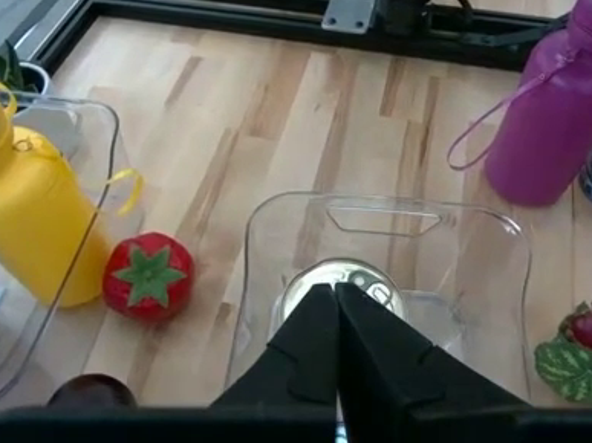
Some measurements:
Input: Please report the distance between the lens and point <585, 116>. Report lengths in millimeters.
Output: roughly 339 mm
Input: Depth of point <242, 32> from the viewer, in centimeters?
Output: roughly 57.4 cm
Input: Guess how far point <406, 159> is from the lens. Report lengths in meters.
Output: roughly 0.465 m
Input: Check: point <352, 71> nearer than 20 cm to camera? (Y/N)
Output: N
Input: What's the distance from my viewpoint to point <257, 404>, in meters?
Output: roughly 0.058 m
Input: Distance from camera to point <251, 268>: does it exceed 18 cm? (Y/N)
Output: Y
